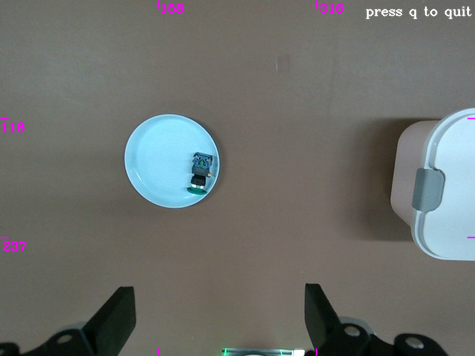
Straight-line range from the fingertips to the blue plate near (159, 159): 45 centimetres.
